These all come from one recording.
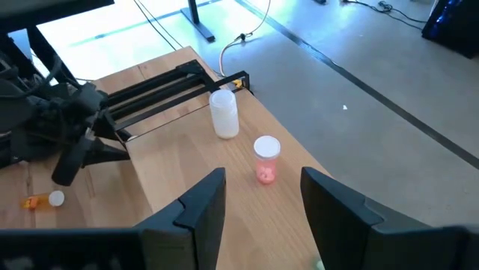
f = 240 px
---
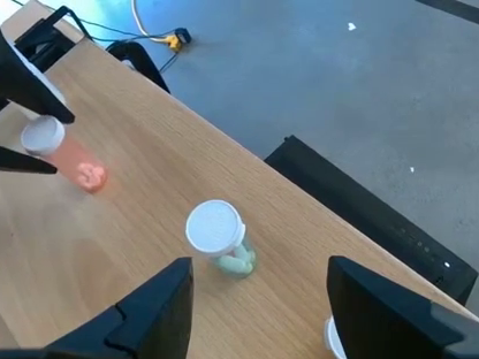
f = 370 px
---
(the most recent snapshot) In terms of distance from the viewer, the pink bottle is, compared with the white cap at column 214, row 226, farther.
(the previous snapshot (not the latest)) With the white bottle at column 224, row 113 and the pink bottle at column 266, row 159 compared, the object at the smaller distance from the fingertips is the pink bottle.
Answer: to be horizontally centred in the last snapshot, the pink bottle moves right.
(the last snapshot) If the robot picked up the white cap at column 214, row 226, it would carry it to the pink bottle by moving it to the left in the frame.
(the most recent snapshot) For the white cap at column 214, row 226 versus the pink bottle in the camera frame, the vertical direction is down.
